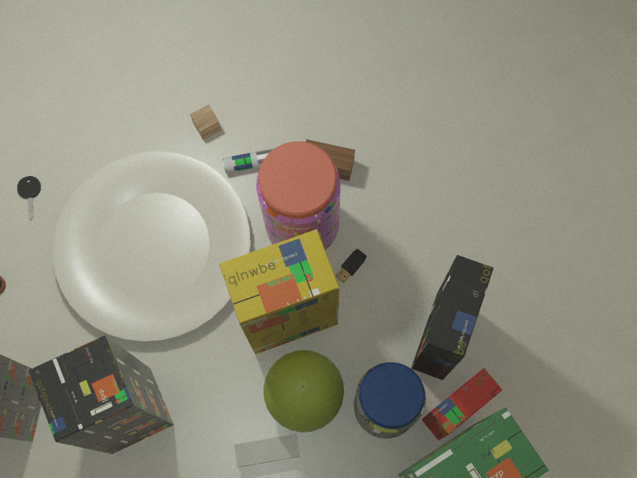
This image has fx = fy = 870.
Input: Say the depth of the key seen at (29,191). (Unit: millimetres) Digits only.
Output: 1008
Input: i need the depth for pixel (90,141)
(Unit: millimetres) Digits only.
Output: 1028
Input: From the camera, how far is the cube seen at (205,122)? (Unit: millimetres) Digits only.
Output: 1006
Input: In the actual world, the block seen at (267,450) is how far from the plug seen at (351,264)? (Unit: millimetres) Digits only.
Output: 221
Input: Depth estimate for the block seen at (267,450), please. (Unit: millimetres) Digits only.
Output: 911
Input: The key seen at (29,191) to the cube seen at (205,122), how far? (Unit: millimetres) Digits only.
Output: 220
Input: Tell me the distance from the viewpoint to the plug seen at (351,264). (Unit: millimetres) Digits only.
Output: 971
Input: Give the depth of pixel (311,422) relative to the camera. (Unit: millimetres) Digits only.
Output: 871
